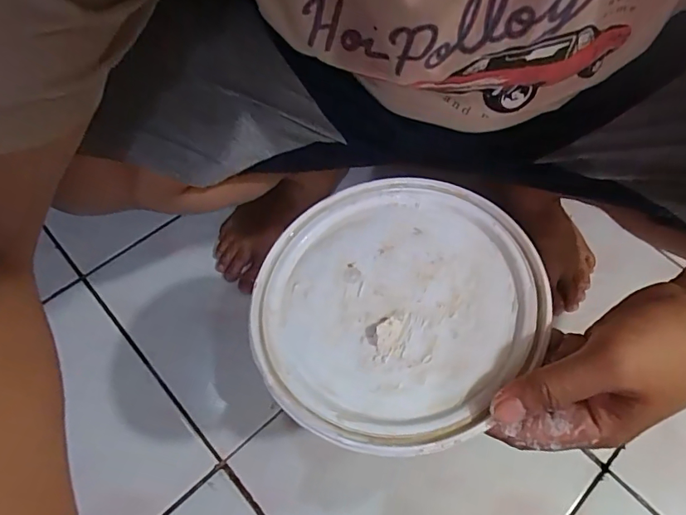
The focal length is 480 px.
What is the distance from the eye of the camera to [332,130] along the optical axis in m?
0.406

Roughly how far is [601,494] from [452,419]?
14.96 inches

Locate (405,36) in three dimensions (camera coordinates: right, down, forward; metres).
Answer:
(0.032, -0.114, 0.246)

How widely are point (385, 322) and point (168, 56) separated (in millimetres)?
199

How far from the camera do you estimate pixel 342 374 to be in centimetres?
27.8

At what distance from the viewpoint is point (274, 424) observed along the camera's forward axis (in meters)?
0.559

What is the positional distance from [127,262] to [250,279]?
169 millimetres

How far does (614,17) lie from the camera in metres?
0.255

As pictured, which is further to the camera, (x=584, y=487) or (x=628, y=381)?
(x=584, y=487)

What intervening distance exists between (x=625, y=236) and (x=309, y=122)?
51.6 cm

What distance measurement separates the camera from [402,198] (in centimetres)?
33.7

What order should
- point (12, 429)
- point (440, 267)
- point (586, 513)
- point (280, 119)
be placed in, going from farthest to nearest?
point (586, 513) → point (280, 119) → point (440, 267) → point (12, 429)

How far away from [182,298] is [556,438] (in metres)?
0.502

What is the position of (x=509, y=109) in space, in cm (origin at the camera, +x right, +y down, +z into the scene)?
(12.0, -10.7, 33.7)

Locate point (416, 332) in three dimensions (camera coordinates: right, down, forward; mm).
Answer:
(45, 45, 285)

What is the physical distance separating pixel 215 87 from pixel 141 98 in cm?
4.8

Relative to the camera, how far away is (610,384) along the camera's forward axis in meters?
0.213

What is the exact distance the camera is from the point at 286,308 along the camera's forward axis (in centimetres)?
31.0

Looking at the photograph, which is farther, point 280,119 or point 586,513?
point 586,513

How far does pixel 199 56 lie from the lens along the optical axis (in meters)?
0.302

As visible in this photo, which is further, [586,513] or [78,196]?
[586,513]

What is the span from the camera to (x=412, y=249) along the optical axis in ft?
1.037

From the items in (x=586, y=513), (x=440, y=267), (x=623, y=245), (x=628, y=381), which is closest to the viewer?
(x=628, y=381)
